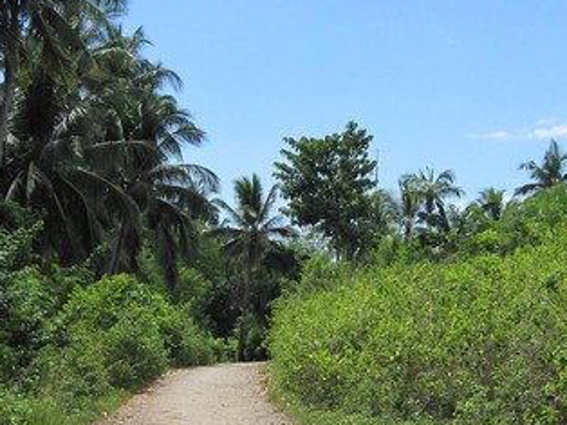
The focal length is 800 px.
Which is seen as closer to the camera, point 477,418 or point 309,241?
point 477,418

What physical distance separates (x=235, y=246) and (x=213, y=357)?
14.1 m

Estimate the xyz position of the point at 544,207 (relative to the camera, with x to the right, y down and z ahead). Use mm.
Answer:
(5536, -117, 16761)

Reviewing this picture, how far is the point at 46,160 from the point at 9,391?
18.4m

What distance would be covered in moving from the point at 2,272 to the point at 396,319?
5.87 m

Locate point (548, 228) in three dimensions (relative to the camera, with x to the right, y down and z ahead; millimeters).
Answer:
(4713, 287, 14046)

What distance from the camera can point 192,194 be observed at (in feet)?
118

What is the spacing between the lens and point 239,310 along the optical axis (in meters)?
50.4

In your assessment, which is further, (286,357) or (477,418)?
(286,357)

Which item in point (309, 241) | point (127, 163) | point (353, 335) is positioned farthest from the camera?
point (309, 241)

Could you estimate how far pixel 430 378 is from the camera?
9.80 meters

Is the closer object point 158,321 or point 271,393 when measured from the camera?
point 271,393

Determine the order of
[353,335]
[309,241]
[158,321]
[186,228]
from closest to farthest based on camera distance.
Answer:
[353,335] < [158,321] < [186,228] < [309,241]

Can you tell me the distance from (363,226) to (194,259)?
962 centimetres

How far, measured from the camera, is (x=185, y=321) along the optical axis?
28.9 m

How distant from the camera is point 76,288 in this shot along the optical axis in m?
18.5

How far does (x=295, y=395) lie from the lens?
14339 millimetres

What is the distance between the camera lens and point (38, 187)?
90.7 ft

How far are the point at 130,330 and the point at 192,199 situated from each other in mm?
18548

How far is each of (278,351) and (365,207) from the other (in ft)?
52.6

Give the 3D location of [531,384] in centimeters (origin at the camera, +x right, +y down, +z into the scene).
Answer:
(242, 167, 759)

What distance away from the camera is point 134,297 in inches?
849

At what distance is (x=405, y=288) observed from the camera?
41.0 feet
